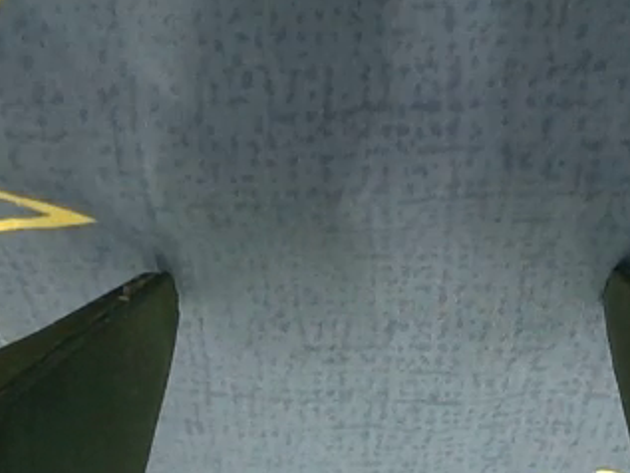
Question: quick q: point x=219, y=112 under 5.5 centimetres from the cam?
Answer: No.

Question: Taking 7.6 centimetres as the threshold, is point x=418, y=138 beyond it from the camera?
Answer: Yes.

Question: Point x=263, y=94 and point x=201, y=352: which one is nearer to the camera? Reply in plain English.
Answer: Between point x=263, y=94 and point x=201, y=352, the one closer to the camera is point x=263, y=94.

Question: Estimate how far from the lens point x=205, y=34 is. Reply in plain English.
Answer: From the look of it, point x=205, y=34 is 11.3 centimetres from the camera.

Question: How much distance separates the camera from point x=509, y=74? Reply in plain English.
Answer: Relative to the camera, point x=509, y=74 sits at a depth of 11.0 centimetres.

Question: What's the range from the camera to point x=468, y=163? Reply in plain English.
Answer: The z-distance from the camera to point x=468, y=163 is 12.1 centimetres.

